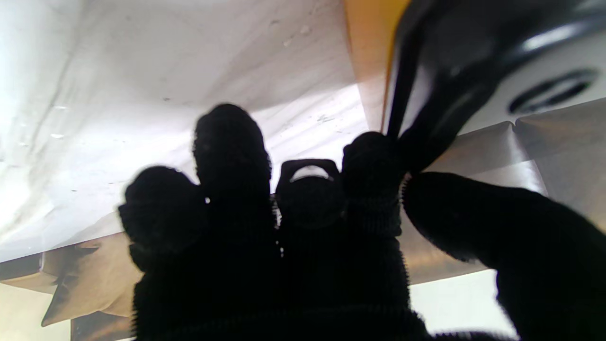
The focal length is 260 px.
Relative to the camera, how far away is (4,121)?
12.3cm

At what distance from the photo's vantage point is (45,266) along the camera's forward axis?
1.483 feet

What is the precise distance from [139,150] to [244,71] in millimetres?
107

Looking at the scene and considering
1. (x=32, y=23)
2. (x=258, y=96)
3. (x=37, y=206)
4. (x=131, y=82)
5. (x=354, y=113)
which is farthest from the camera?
(x=37, y=206)

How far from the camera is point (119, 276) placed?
429 mm

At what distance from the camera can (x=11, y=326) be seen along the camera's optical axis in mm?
426

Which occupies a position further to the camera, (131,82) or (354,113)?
(354,113)

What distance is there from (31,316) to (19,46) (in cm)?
57.2

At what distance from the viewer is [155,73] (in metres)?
0.118

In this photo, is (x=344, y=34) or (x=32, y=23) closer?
(x=32, y=23)

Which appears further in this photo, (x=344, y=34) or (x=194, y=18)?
(x=344, y=34)

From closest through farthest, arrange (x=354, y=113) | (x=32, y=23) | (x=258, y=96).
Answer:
(x=32, y=23) → (x=258, y=96) → (x=354, y=113)

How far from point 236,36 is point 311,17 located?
33 mm

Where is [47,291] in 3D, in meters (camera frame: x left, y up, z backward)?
(0.440, -0.207, -0.438)

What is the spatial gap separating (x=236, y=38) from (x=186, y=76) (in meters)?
0.033

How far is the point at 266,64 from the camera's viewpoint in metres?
0.129

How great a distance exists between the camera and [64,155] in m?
0.166

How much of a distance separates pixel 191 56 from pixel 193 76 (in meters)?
0.014

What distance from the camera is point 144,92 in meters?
0.128

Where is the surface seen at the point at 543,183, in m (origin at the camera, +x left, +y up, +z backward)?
(-0.369, -0.019, -0.391)

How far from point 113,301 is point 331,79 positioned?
496 mm

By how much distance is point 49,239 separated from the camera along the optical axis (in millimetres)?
378

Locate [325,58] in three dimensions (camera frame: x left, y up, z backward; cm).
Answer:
(-1.2, 5.9, -13.5)
